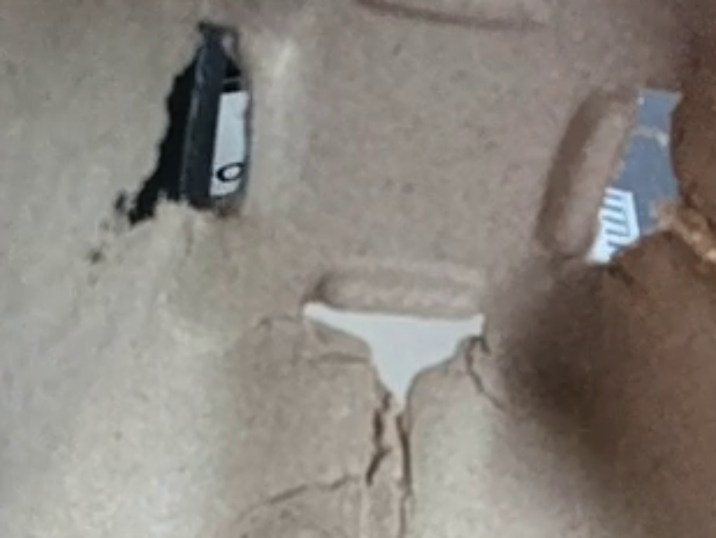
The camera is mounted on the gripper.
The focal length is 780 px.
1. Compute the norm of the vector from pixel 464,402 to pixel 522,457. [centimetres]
0.9 centimeters
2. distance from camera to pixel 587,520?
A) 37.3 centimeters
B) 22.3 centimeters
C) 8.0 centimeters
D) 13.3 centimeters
C)
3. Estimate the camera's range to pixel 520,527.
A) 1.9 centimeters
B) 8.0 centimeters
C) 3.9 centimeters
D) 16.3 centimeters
B)
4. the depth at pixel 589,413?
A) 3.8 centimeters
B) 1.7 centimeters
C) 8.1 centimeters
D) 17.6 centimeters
C)
